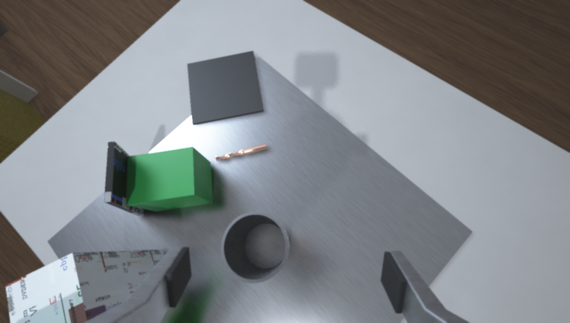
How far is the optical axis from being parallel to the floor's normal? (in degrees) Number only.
18
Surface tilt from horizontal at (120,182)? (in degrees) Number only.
75
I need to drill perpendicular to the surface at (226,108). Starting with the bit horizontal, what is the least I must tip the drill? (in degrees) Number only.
90
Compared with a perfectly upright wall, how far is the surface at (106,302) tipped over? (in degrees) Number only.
0
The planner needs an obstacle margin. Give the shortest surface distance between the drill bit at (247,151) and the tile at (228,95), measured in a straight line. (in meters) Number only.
0.049
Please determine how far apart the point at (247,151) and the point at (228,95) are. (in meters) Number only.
0.090
